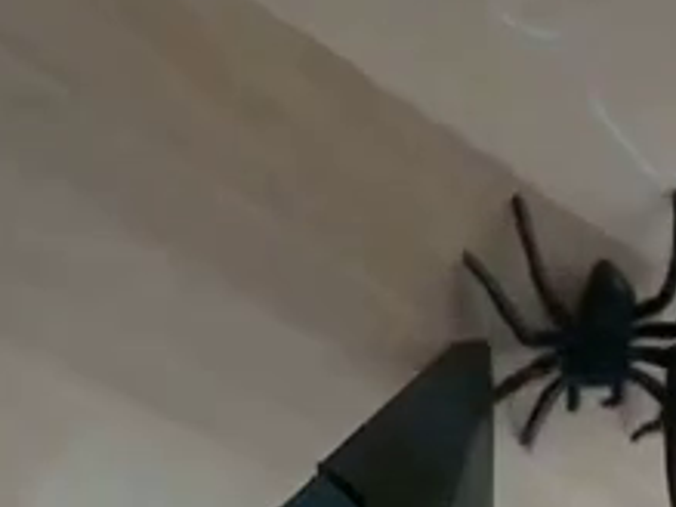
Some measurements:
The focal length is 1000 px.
How far is the black spider seen at (600, 335) from me, looking through this camera?
approximately 10.9cm

Where along the depth axis is the spot at (529, 505), counting from the camera?
approximately 12.2cm

Between the black spider seen at (600, 335) and the spot at (356, 276), what's the distance?
approximately 2.8cm

Q: distance between the spot at (177, 137) and the spot at (267, 47)?
approximately 1.2cm

